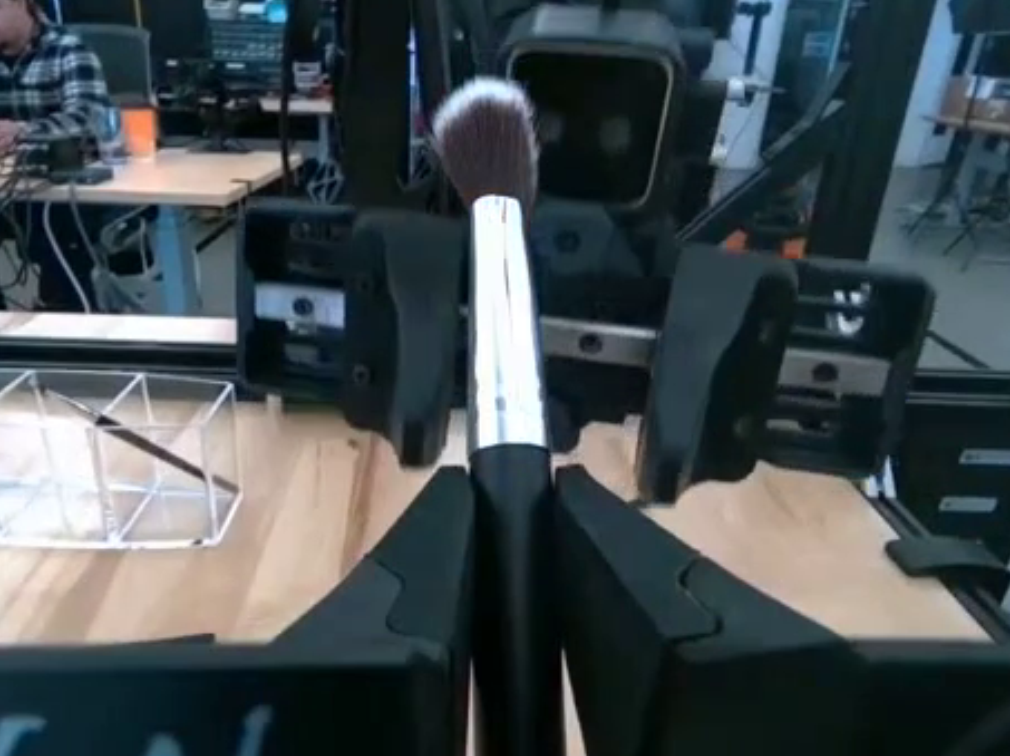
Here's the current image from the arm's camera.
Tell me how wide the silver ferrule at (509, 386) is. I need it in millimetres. In reality, the silver ferrule at (509, 386) is 11 millimetres wide.
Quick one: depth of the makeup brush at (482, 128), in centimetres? The makeup brush at (482, 128) is at a depth of 14.0 centimetres.
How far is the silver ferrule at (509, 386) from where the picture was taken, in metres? The distance from the camera to the silver ferrule at (509, 386) is 0.110 metres.
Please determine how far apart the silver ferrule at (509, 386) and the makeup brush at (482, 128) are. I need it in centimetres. The vector from the silver ferrule at (509, 386) to the makeup brush at (482, 128) has a length of 5.8 centimetres.
